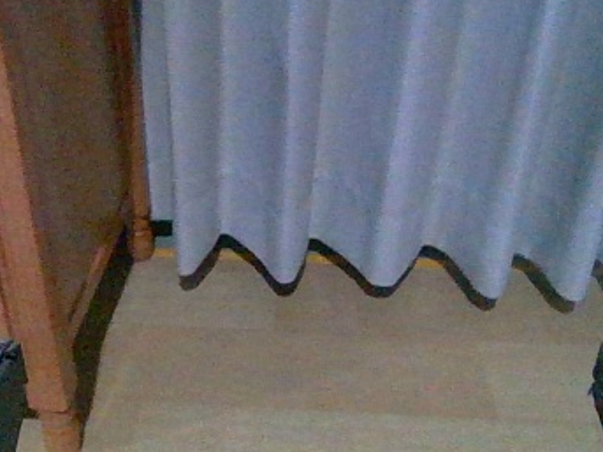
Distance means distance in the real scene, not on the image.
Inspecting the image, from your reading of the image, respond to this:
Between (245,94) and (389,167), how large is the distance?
195mm

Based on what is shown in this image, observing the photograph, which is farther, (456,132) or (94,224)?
(456,132)

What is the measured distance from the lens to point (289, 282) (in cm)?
95.2

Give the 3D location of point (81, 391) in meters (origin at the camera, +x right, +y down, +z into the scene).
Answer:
(-0.254, 0.191, 0.794)

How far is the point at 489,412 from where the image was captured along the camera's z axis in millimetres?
817

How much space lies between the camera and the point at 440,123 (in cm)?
84.9

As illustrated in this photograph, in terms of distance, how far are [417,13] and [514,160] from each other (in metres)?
0.20

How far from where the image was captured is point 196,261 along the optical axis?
934mm

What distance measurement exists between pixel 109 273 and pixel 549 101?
0.60 metres

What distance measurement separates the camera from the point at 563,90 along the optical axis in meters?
0.84

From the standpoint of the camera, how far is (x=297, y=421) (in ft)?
2.58

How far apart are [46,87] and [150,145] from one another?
351 mm

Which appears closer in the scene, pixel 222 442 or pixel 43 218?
pixel 43 218

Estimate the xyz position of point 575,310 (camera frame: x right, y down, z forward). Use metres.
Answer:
(0.370, 0.114, 0.980)

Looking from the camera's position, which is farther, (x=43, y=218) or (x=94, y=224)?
(x=94, y=224)

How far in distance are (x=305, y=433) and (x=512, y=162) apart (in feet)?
1.26

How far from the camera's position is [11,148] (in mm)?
488

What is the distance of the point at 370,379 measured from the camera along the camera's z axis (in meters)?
0.85

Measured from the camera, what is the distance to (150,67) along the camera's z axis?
0.83m

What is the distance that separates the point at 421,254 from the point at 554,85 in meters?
0.36

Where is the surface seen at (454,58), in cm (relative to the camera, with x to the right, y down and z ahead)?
(17.5, -19.3, 81.7)

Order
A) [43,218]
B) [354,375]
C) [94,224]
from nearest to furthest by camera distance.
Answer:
[43,218] → [94,224] → [354,375]

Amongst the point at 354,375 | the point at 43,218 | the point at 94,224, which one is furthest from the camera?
the point at 354,375
